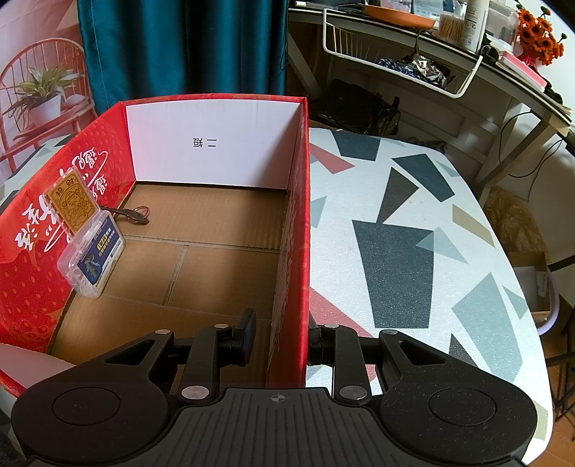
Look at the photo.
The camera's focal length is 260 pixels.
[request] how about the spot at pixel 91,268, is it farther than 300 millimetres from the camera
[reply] No
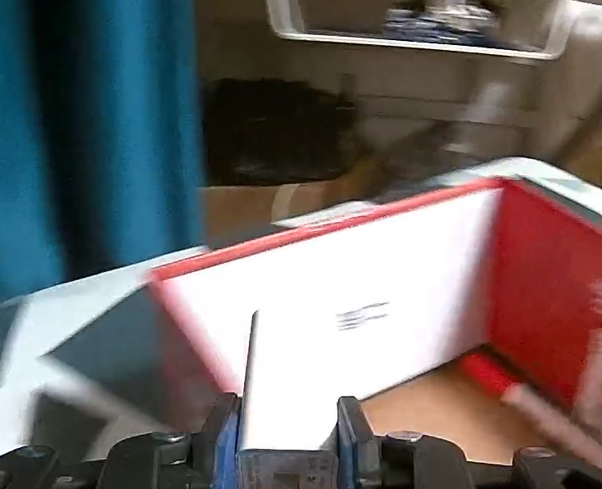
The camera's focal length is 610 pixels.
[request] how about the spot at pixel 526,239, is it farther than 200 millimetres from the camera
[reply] Yes
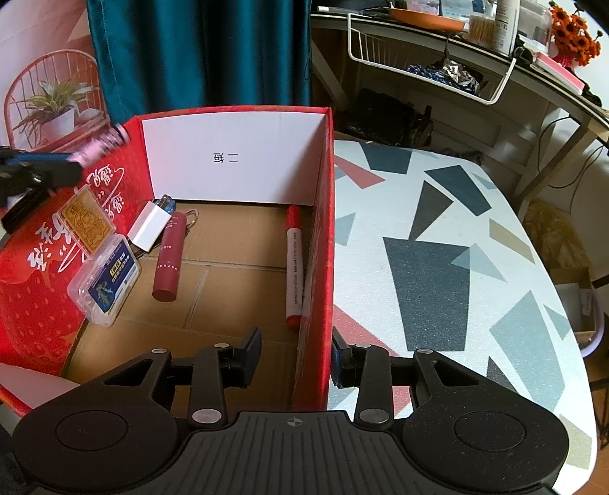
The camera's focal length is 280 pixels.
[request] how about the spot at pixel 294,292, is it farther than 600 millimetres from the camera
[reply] No
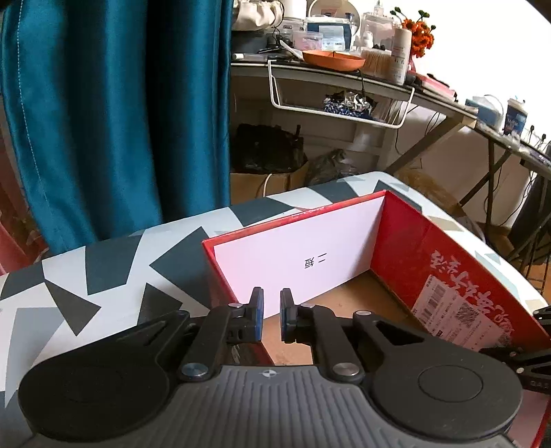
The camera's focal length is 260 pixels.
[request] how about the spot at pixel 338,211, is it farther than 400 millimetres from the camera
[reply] No
